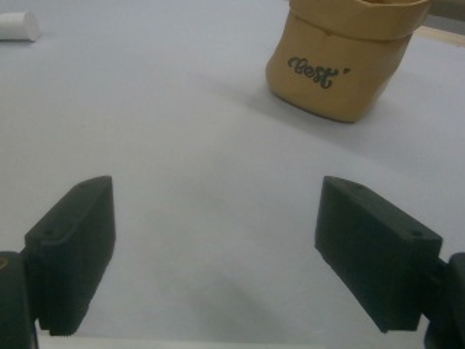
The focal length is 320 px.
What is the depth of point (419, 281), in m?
0.067
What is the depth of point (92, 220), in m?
0.077
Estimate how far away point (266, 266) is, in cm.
14.5
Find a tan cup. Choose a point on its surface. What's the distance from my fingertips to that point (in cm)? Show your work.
Where the fingertips would meet: at (213, 193), depth: about 11.2 cm
Tan cup: at (333, 64), depth: about 19.2 cm
Ahead = object depth - fingertip depth = 19.2 - 11.2 = 8.0 cm
Right of the fingertips: about 8.0 cm
Down from the fingertips: about -7.4 cm
Total distance = sqrt(ahead^2 + right^2 + down^2) = sqrt(8.0^2 + 8.0^2 + (-7.4)^2) = 13.5 cm
